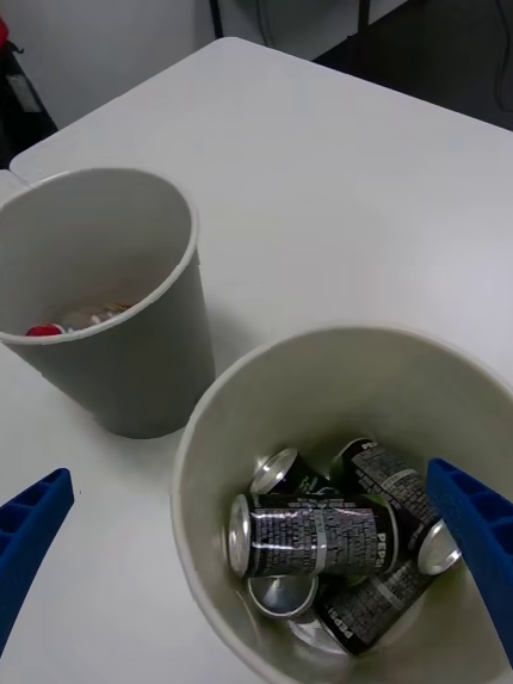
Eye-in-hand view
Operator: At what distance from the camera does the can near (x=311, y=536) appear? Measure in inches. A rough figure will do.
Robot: 12
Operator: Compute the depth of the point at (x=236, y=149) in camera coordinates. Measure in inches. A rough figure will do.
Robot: 32
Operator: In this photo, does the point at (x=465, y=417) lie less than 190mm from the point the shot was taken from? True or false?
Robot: False
